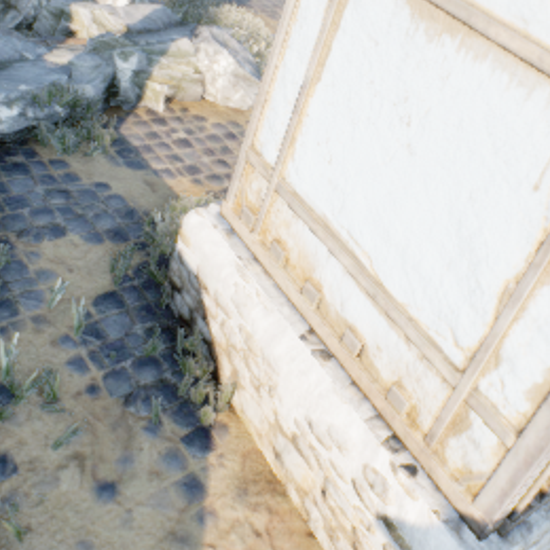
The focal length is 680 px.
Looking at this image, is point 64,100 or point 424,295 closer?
point 424,295

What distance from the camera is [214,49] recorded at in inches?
353

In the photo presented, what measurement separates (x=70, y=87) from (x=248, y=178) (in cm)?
378

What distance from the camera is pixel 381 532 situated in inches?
173

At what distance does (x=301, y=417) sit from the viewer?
15.9 ft

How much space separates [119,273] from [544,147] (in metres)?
3.94

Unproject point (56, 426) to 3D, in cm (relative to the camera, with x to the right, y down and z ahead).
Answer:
(-149, 98, 503)

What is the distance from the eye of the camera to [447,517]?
13.5 feet

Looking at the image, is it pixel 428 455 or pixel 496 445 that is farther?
pixel 428 455

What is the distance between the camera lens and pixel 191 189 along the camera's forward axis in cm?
749

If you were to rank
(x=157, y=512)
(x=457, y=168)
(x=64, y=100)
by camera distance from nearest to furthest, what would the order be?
(x=457, y=168) → (x=157, y=512) → (x=64, y=100)

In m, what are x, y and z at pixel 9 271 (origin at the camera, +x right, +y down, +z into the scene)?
(-2.23, -0.08, 5.92)

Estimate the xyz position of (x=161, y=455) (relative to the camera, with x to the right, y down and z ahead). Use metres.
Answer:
(-0.77, 1.20, 5.09)

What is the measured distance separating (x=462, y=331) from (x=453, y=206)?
705 millimetres

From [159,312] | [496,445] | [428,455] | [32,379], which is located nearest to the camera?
[496,445]

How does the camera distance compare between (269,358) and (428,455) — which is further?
(269,358)

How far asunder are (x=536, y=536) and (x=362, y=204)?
217 centimetres

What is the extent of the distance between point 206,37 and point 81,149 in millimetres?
2853

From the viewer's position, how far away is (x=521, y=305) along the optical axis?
3488 millimetres

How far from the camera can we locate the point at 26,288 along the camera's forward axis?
583cm

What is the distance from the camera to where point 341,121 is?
429 centimetres

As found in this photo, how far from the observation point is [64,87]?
7477mm

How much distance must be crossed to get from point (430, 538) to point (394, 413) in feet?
2.27
